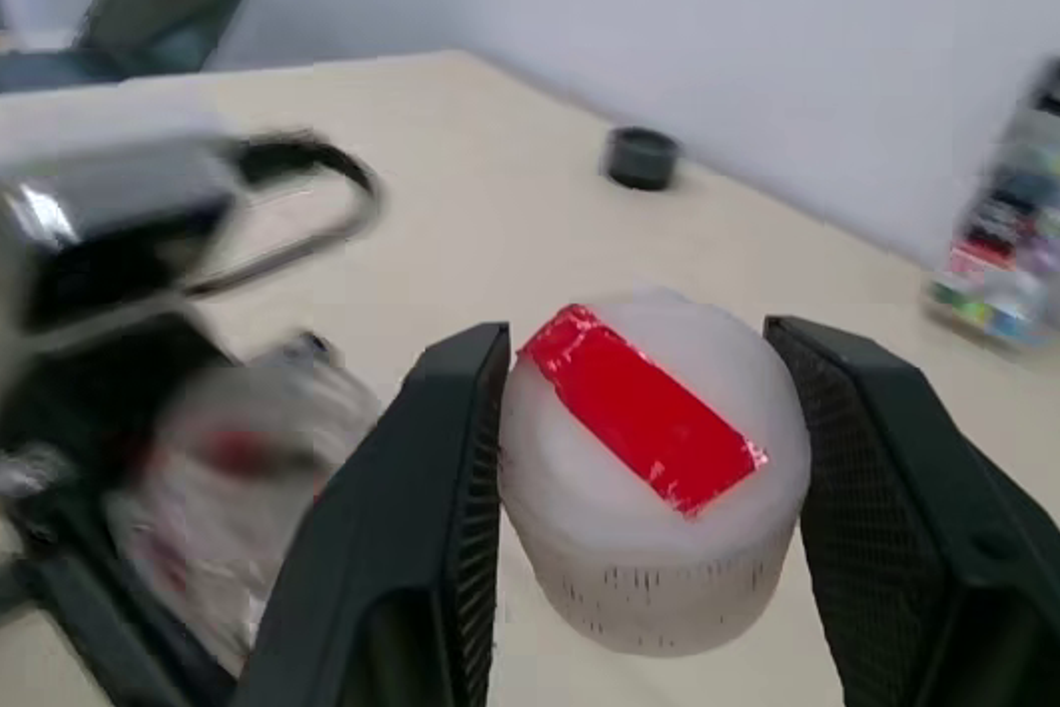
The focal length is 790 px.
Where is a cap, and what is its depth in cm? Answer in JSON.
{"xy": [651, 462], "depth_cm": 8.2}
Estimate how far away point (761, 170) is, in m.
0.74
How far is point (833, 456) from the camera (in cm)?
8.1
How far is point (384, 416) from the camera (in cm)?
7.5
